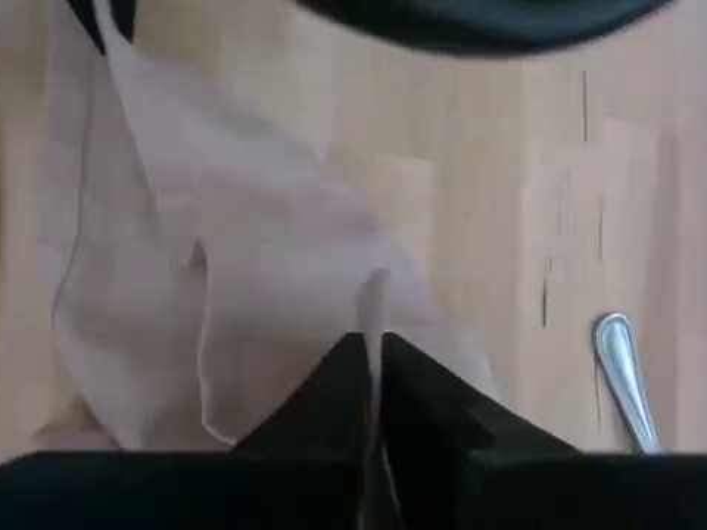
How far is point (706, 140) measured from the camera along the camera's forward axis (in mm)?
246

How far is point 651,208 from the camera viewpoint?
232mm

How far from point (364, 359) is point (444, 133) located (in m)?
0.135

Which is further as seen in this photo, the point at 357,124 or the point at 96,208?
the point at 357,124

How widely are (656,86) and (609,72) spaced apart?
2.8cm

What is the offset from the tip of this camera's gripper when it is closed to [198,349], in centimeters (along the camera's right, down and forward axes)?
(-5.5, 0.9, 4.6)

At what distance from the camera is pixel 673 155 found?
0.239 meters

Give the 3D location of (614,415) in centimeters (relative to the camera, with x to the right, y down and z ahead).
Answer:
(11.6, 6.7, 21.8)

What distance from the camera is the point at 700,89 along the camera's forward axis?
247 mm

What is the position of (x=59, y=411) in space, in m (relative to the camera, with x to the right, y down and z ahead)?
(-0.095, 0.047, 0.146)

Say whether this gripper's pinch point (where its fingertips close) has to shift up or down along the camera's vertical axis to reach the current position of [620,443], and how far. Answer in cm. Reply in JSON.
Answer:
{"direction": "down", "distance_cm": 6.0}

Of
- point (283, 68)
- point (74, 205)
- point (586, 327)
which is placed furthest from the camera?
point (586, 327)

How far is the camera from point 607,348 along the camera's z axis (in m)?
0.218

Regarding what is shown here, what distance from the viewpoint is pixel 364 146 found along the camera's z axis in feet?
0.613

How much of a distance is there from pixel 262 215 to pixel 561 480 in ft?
0.458

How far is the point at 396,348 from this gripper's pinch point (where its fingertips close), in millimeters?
16

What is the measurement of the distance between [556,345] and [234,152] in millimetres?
155

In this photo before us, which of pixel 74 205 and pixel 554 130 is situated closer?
pixel 74 205

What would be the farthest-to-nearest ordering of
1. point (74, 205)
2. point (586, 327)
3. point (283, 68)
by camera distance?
point (586, 327), point (283, 68), point (74, 205)

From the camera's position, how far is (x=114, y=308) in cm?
15.2

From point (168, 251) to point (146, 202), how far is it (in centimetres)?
1.8

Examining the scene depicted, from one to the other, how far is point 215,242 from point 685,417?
8.97 inches

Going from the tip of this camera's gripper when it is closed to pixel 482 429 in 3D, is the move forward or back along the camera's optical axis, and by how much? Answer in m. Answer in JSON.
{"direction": "back", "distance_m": 0.046}

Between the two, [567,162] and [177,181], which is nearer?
[177,181]

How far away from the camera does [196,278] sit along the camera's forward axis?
15.7cm

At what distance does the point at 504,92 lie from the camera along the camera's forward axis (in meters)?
0.209

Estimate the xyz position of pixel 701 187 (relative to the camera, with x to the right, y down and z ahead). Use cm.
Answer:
(17.0, -3.8, 24.3)
